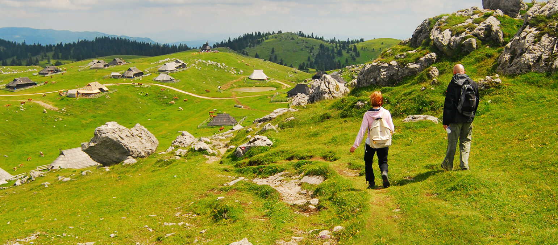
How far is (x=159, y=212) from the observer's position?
1708 cm

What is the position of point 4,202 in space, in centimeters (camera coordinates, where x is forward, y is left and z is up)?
(2848, 2495, -727)

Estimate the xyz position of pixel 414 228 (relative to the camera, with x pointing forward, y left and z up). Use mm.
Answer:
(10543, -4152, -3253)

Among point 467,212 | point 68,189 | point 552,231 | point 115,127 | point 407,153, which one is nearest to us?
point 552,231

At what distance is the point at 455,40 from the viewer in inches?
1200

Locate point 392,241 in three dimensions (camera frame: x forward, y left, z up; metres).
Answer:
(9.97, -3.28, -3.48)

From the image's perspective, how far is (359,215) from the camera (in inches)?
459

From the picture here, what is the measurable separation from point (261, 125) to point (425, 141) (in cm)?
2147

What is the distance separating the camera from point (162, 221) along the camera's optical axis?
15.6m

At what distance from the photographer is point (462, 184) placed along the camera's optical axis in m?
12.7

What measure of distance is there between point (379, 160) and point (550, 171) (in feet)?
18.5

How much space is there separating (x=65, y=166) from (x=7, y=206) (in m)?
22.7

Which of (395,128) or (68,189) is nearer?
(395,128)

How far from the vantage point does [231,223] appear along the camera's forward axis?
44.0 ft

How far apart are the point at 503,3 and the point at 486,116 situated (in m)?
31.2

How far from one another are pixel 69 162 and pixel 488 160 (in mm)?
52059

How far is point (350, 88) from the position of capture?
42.6m

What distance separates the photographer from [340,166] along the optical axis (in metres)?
18.0

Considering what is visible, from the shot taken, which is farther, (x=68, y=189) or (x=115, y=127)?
(x=115, y=127)

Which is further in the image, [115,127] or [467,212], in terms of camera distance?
[115,127]

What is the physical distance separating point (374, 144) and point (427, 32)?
2713cm

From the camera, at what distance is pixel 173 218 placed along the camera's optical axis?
620 inches

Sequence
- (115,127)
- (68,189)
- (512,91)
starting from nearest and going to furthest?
(512,91), (68,189), (115,127)
